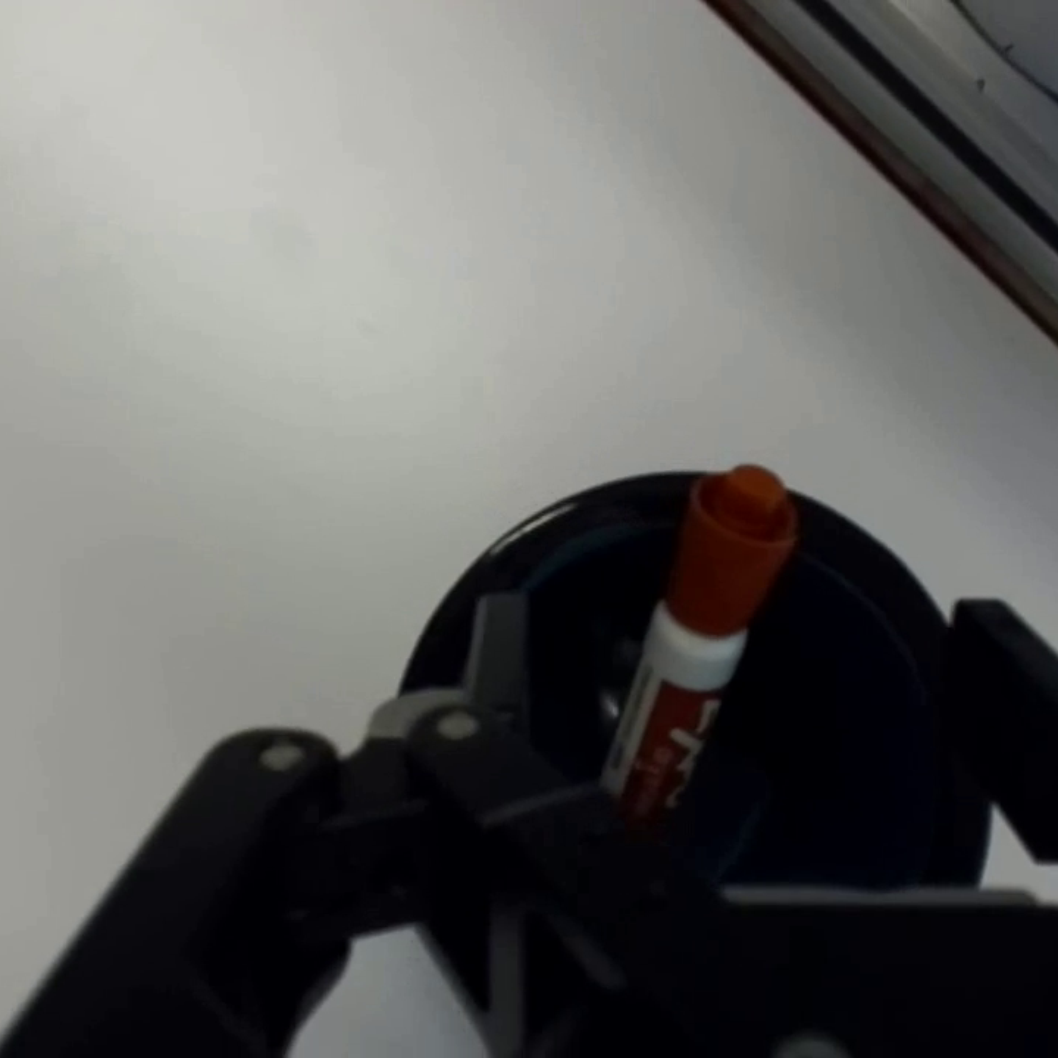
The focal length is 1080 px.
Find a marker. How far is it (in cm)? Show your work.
Position in the image: (742, 516)
Edges: (648, 631), (738, 659)
Size in pixels = √((738 - 648)² + (659 - 631)²) = 94 px
Actual size ≈ 1.6 cm
Distance from the camera = focal length × actual size / size in pixels = 1080 × 1.6 / 94 = 18.4 cm
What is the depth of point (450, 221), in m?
0.286
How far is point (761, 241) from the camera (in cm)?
29.8
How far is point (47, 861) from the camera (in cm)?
24.7
